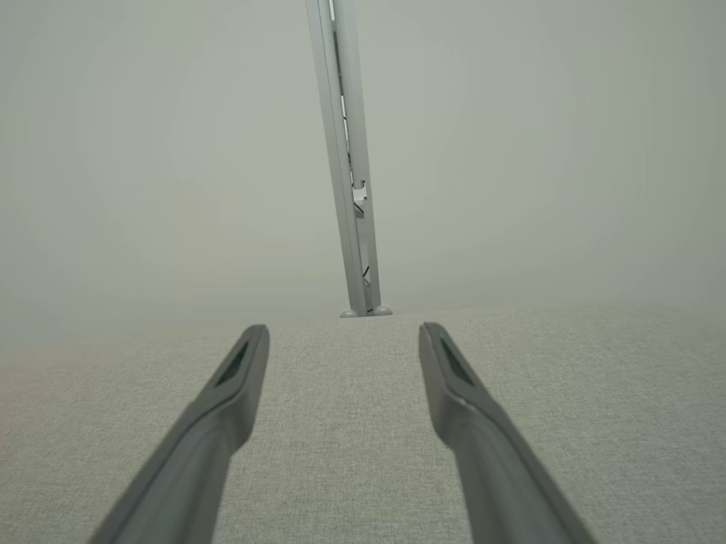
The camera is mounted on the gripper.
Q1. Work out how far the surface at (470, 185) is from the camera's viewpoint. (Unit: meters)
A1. 0.712 m

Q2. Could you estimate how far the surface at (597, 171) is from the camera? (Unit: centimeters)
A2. 68.6 cm

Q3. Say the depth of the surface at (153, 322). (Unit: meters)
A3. 0.839 m

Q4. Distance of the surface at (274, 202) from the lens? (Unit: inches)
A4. 29.1 in

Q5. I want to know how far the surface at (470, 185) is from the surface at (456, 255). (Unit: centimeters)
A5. 13.6 cm

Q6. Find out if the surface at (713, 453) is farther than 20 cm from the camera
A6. yep

